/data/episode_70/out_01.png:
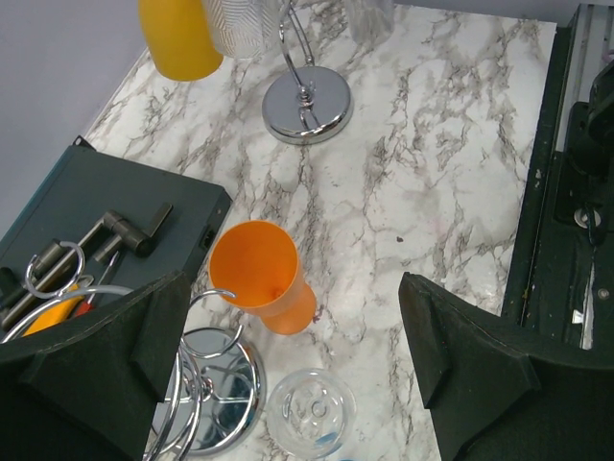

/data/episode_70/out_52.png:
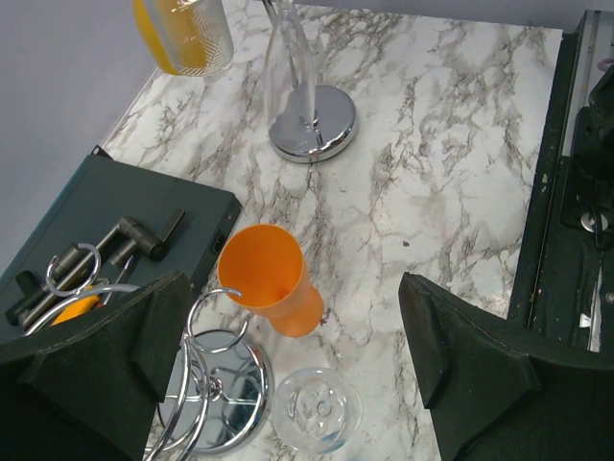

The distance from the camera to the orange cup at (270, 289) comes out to 43.6 centimetres.
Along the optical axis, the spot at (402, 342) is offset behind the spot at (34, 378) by 39.1 centimetres.
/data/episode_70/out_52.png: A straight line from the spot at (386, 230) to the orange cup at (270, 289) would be 18.8 centimetres long.
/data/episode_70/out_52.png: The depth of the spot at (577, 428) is 5.7 centimetres.
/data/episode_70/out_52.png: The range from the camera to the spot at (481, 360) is 8.4 centimetres.
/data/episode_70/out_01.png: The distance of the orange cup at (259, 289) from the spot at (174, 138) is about 35.0 centimetres.
